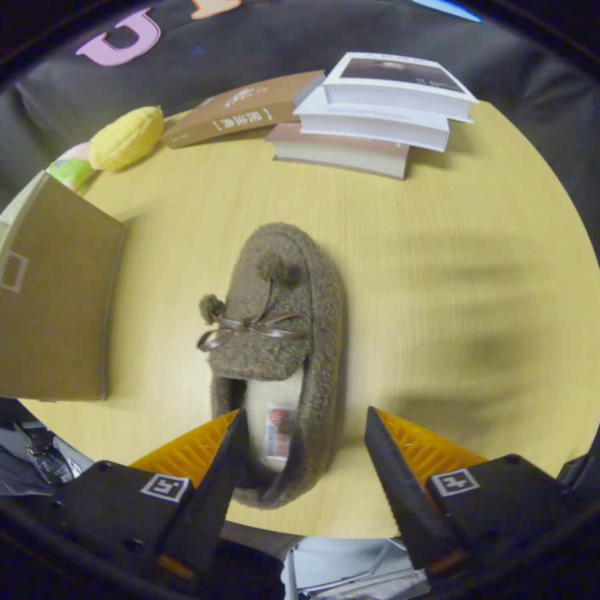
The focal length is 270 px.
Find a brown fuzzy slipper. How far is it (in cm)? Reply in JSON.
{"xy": [274, 340], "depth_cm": 15.5}
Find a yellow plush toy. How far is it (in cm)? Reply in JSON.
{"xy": [122, 142], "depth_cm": 31.3}
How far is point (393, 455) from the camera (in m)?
0.09
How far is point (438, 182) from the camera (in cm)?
25.4
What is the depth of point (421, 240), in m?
0.24
